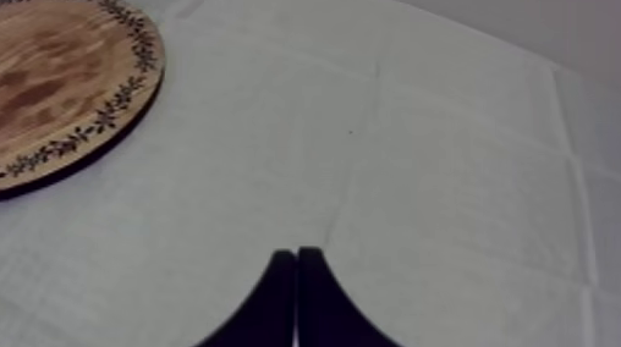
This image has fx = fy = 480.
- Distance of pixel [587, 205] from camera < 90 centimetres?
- Yes
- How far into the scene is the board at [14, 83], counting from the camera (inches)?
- 13.7 inches
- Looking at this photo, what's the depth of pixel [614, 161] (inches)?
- 18.2 inches
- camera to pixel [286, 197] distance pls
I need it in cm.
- 34.0 centimetres
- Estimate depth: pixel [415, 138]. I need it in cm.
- 41.5 centimetres
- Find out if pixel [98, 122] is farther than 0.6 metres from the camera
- No
